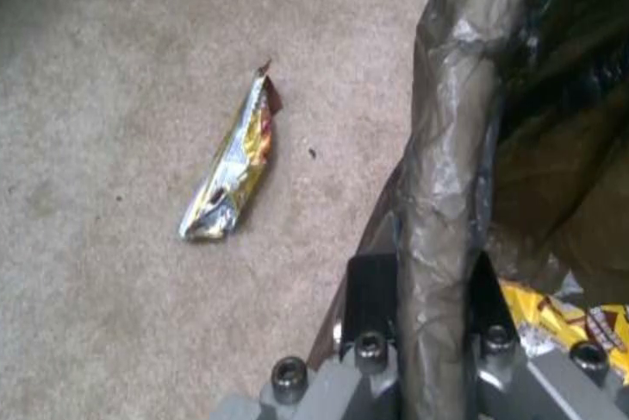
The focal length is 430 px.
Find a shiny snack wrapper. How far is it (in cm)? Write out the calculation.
Location: (241, 159)
Endpoints: (200, 239), (275, 91)
Size in the image = sqrt((275 - 200)^2 + (239 - 91)^2) = 166 px
True size ≈ 18.7 cm
Distance from the camera = focal length * true size / size in the image = 430 * 18.7 / 166 = 48.4 cm
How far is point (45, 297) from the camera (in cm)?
40.4
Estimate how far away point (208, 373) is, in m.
0.380
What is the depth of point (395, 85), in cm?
59.8
